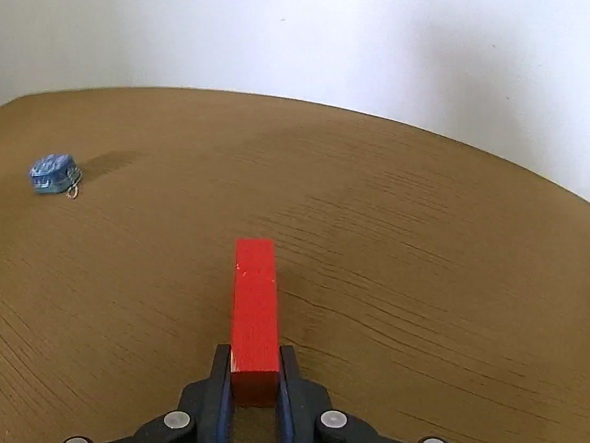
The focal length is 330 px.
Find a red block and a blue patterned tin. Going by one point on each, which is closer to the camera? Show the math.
Red block: at (255, 297), depth ≈ 11.9 cm
Blue patterned tin: at (54, 172), depth ≈ 21.7 cm
Comparison: 11.9 < 21.7
Closer to the camera: red block
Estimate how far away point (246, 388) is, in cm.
10.1
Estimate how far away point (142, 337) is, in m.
0.142
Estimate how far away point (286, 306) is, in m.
0.153
